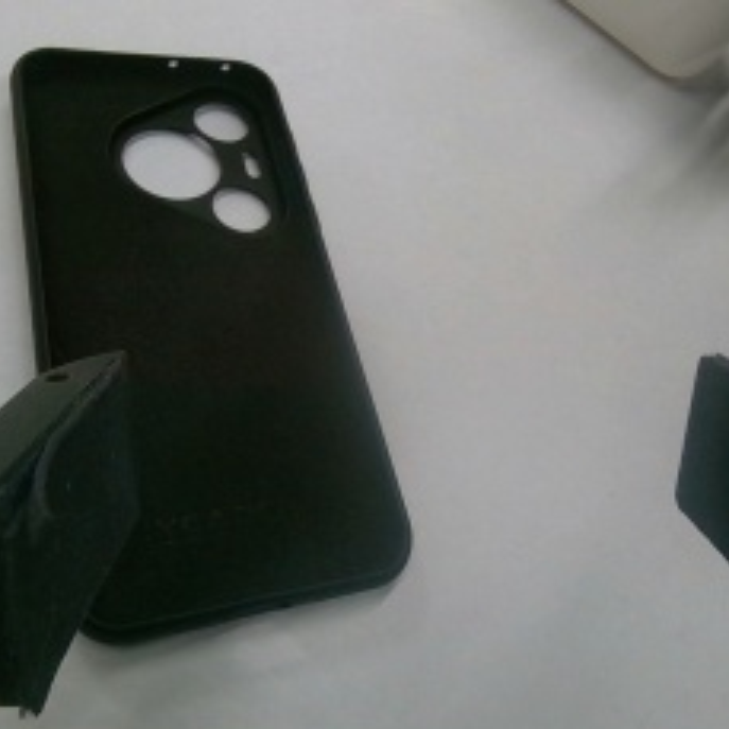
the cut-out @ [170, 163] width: 2.8 centimetres
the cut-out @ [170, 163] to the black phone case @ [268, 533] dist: 11.8 centimetres
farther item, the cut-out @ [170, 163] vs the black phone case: the cut-out
